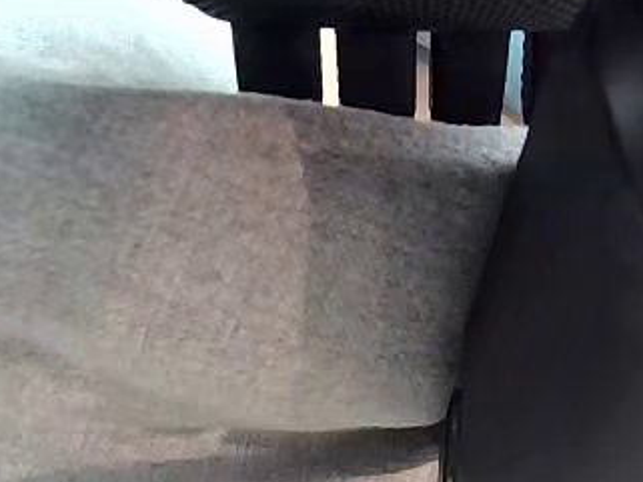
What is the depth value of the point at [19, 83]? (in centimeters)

8.3 centimeters.

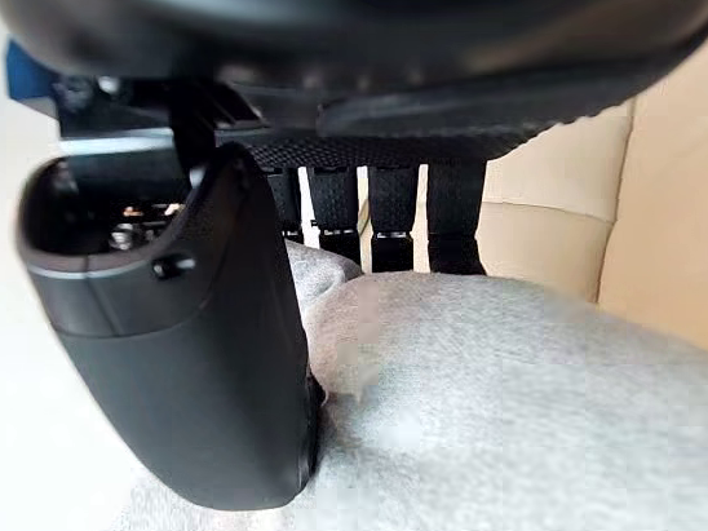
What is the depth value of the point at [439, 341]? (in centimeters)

8.8 centimeters.

